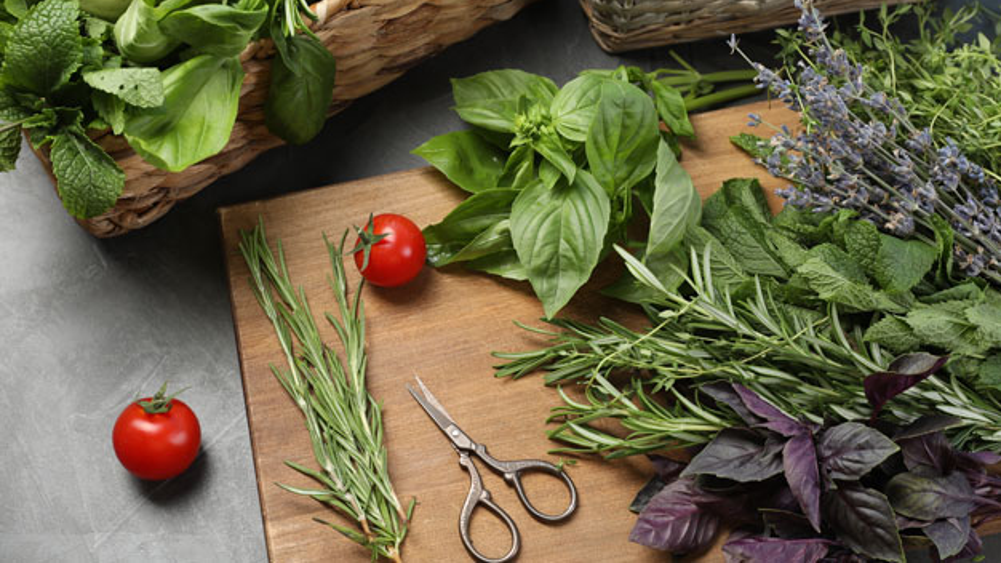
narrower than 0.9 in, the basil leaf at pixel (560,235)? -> no
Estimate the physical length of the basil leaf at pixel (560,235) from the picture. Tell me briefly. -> Roughly 2.7 in at its longest.
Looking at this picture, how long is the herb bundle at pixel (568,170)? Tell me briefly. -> around 6.7 in
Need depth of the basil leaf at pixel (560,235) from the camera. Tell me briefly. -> Depth: 29.6 in.
